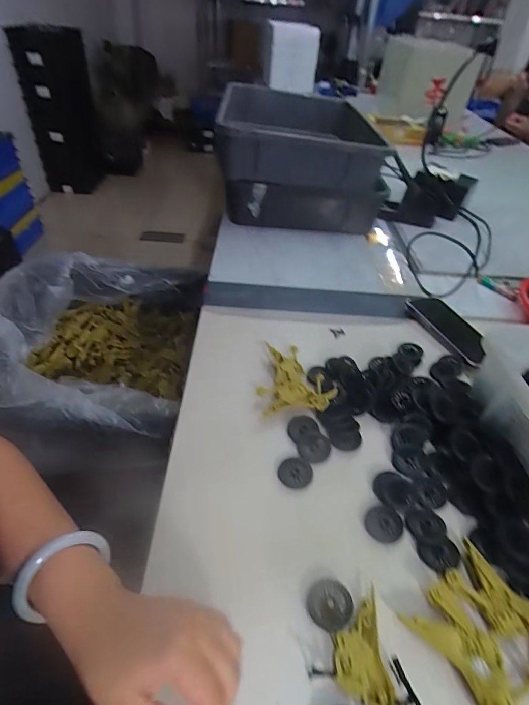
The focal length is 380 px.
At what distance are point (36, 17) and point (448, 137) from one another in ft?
6.502

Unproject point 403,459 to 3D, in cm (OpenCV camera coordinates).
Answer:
(15.9, 12.2, 42.9)

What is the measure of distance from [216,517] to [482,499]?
0.275 m

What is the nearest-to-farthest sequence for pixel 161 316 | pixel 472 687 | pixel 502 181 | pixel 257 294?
pixel 472 687
pixel 257 294
pixel 161 316
pixel 502 181

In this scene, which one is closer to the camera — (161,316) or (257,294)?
(257,294)

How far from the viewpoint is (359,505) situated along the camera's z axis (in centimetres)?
38.7

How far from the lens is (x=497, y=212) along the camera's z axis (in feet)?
3.501

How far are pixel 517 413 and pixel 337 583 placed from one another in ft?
0.866

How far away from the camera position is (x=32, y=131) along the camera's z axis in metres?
2.237

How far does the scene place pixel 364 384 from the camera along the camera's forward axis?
1.608 ft

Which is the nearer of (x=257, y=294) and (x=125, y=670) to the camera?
(x=125, y=670)

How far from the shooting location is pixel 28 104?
7.131 ft

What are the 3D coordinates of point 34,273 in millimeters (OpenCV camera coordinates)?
(-462, -158, 759)

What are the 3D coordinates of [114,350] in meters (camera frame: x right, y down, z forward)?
(-0.326, -0.004, 0.819)

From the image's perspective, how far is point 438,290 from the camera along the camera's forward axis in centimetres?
69.8

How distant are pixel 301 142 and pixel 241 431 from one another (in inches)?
21.72

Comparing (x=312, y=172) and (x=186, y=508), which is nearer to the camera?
(x=186, y=508)

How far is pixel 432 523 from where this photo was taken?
1.232 ft

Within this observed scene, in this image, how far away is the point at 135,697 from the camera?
8.57 inches

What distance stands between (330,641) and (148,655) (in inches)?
6.12

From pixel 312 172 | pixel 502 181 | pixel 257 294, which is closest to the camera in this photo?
pixel 257 294

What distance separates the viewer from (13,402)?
55.4 centimetres

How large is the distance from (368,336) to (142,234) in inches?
83.19
